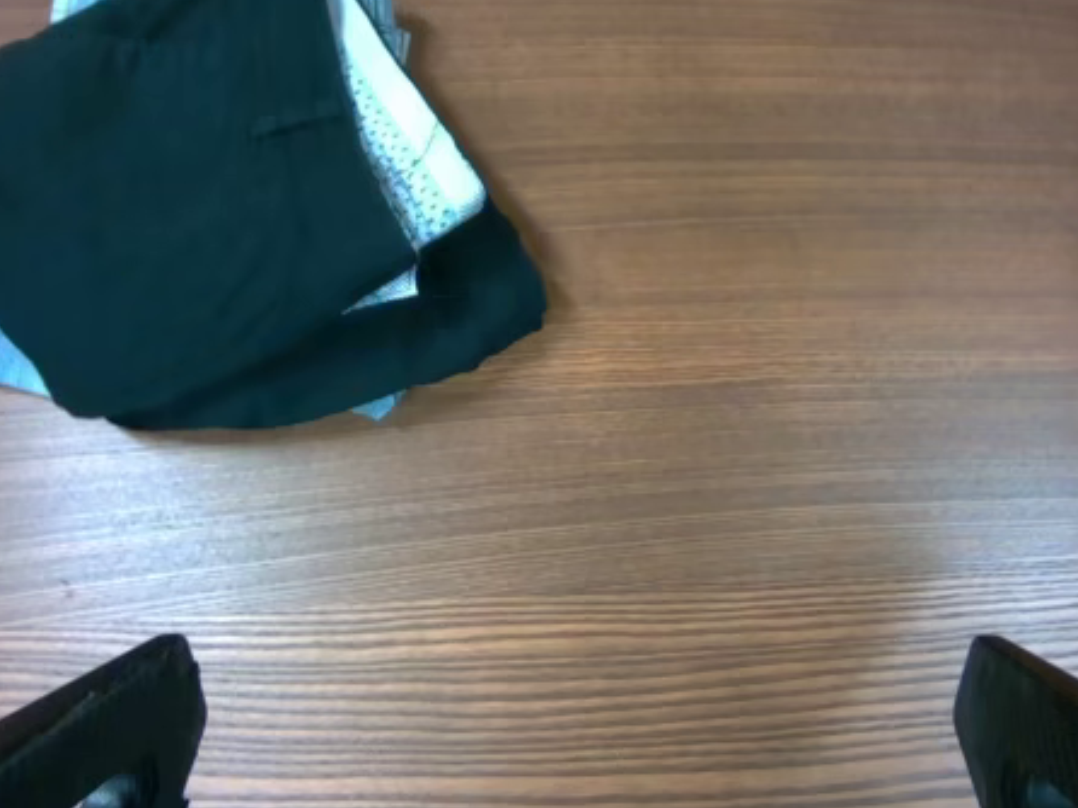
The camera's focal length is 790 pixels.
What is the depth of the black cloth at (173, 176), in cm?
39.1
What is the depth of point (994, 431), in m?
0.491
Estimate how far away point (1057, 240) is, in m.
0.532
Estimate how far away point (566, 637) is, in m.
0.431
